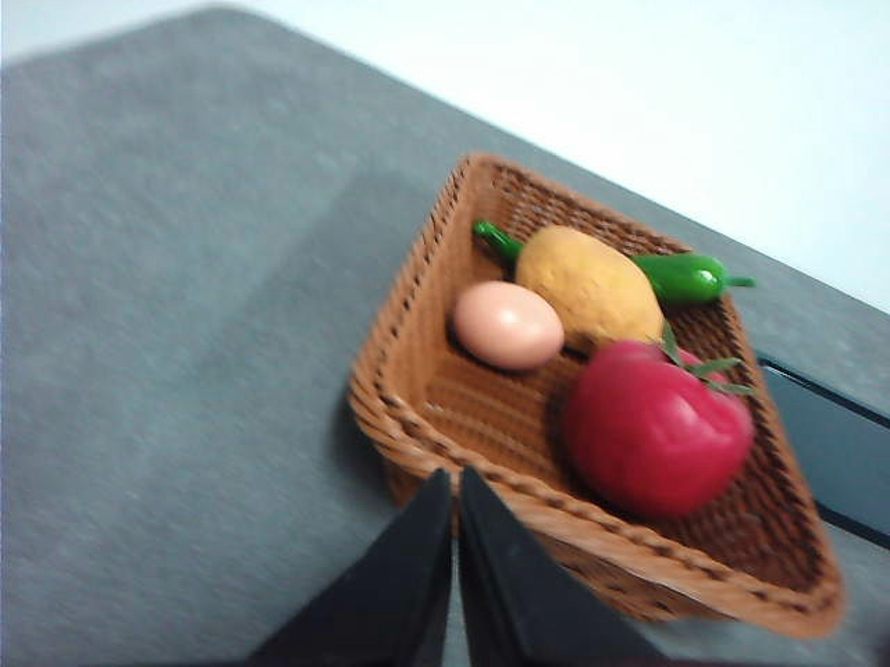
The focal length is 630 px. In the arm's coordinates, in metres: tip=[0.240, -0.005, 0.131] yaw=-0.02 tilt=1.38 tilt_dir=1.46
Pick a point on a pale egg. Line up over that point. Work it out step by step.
Pale egg: at (508, 323)
Where the gripper would land: below the image
Error right in the image ≈ 0.051 m
Error up in the image ≈ 0.177 m
Image right, in the arm's axes = (cos(yaw), sin(yaw)) = (cos(-0.02), sin(-0.02)) = (1.000, -0.020)
Image up, in the arm's axes = (-sin(yaw), cos(yaw)) = (0.020, 1.000)
Move = error right × image right + error up × image up = 0.051 × (1.000, -0.020) + 0.177 × (0.020, 1.000) = (0.055, 0.176) m
Target = tip + move = (0.240, -0.005) + (0.055, 0.176) = (0.295, 0.171) m
Length of the move = √(0.055² + 0.176²) = 0.184 m
Lined up already (within 0.02 m)? 0.184 ≥ 0.02, so no
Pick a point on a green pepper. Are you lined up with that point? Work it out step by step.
Green pepper: at (679, 275)
Where the gripper would land: below the image
Error right in the image ≈ 0.164 m
Error up in the image ≈ 0.264 m
Image right, in the arm's axes = (cos(yaw), sin(yaw)) = (cos(-0.02), sin(-0.02)) = (1.000, -0.020)
Image up, in the arm's axes = (-sin(yaw), cos(yaw)) = (0.020, 1.000)
Move = error right × image right + error up × image up = 0.164 × (1.000, -0.020) + 0.264 × (0.020, 1.000) = (0.169, 0.261) m
Target = tip + move = (0.240, -0.005) + (0.169, 0.261) = (0.409, 0.256) m
Length of the move = √(0.169² + 0.261²) = 0.311 m
Lined up (within 0.02 m)? 0.311 ≥ 0.02, so no
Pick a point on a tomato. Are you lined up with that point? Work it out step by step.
Tomato: at (655, 432)
Where the gripper would land: below the image
Error right in the image ≈ 0.100 m
Error up in the image ≈ 0.099 m
Image right, in the arm's axes = (cos(yaw), sin(yaw)) = (cos(-0.02), sin(-0.02)) = (1.000, -0.020)
Image up, in the arm's axes = (-sin(yaw), cos(yaw)) = (0.020, 1.000)
Move = error right × image right + error up × image up = 0.100 × (1.000, -0.020) + 0.099 × (0.020, 1.000) = (0.102, 0.097) m
Target = tip + move = (0.240, -0.005) + (0.102, 0.097) = (0.342, 0.092) m
Length of the move = √(0.102² + 0.097²) = 0.141 m
Lined up (within 0.02 m)? 0.141 ≥ 0.02, so no
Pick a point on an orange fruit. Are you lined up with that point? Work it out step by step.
Orange fruit: at (590, 284)
Where the gripper would land: below the image
Error right in the image ≈ 0.095 m
Error up in the image ≈ 0.215 m
Image right, in the arm's axes = (cos(yaw), sin(yaw)) = (cos(-0.02), sin(-0.02)) = (1.000, -0.020)
Image up, in the arm's axes = (-sin(yaw), cos(yaw)) = (0.020, 1.000)
Move = error right × image right + error up × image up = 0.095 × (1.000, -0.020) + 0.215 × (0.020, 1.000) = (0.099, 0.213) m
Target = tip + move = (0.240, -0.005) + (0.099, 0.213) = (0.339, 0.208) m
Length of the move = √(0.099² + 0.213²) = 0.235 m
Lined up (within 0.02 m)? 0.235 ≥ 0.02, so no
